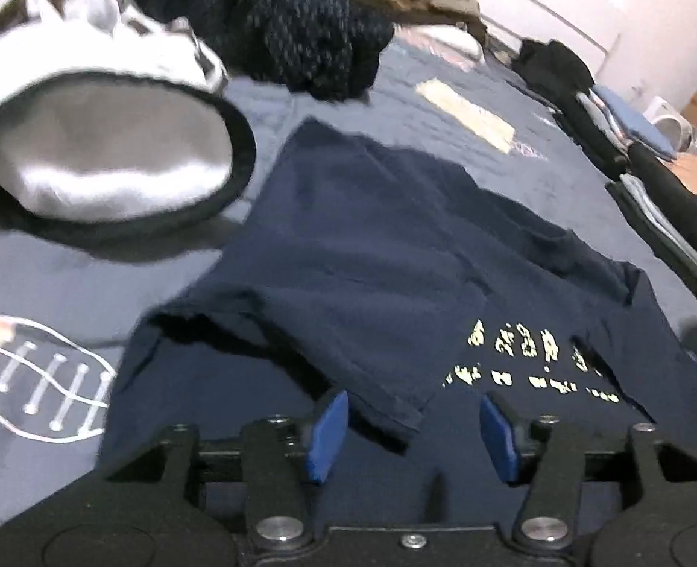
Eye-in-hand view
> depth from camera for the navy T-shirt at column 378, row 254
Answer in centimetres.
About 27.4 cm.
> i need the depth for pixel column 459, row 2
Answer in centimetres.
Roughly 116.5 cm.
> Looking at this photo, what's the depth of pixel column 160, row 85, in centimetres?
Maybe 18.5 cm.
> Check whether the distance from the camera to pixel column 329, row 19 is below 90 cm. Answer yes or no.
Yes.
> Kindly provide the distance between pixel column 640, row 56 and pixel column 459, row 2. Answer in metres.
Roughly 0.904 m.
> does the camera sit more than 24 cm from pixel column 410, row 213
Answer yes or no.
Yes.
